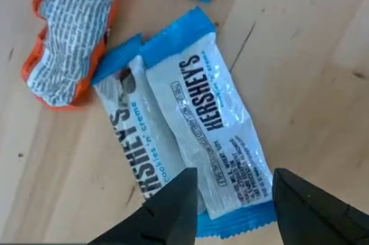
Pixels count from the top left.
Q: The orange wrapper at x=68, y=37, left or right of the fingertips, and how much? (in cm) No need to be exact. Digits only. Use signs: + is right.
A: -7
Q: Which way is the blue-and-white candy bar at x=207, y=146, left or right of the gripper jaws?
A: left
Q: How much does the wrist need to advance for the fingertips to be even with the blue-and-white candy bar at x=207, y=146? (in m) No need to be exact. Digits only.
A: 0.01
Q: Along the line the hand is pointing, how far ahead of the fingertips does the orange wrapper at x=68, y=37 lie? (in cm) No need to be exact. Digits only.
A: 3
